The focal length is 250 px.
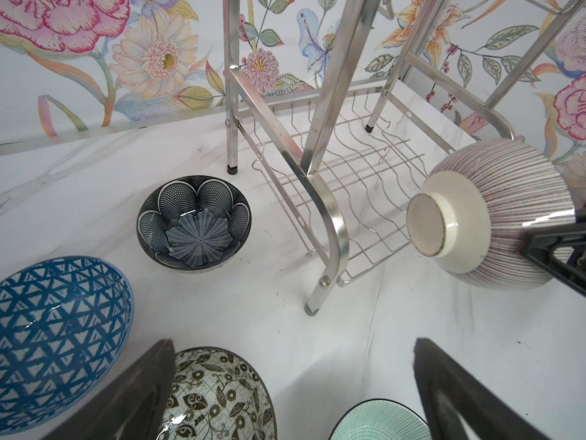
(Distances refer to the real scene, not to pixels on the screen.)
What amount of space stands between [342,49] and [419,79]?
0.748m

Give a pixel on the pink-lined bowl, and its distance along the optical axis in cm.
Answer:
(490, 212), 15.9 cm

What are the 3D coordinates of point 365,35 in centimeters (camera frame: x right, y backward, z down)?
(3.8, -12.7, -9.0)

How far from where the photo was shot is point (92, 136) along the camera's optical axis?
40.0 centimetres

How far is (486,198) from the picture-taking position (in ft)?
0.528

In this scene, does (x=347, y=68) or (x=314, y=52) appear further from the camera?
(x=314, y=52)

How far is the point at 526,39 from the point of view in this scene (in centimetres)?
51.2

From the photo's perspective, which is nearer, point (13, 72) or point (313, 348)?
point (313, 348)

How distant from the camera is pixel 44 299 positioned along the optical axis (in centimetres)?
22.9

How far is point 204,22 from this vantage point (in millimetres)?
395

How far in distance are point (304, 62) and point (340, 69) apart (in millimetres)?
497

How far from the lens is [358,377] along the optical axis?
269mm

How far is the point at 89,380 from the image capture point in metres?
0.212

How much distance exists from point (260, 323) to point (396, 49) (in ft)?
2.530

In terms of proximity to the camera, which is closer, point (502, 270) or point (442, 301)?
point (502, 270)

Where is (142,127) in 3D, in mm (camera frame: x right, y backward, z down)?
(-251, -410, -145)

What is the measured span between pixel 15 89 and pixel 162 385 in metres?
0.460

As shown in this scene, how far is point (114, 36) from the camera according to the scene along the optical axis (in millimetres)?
346
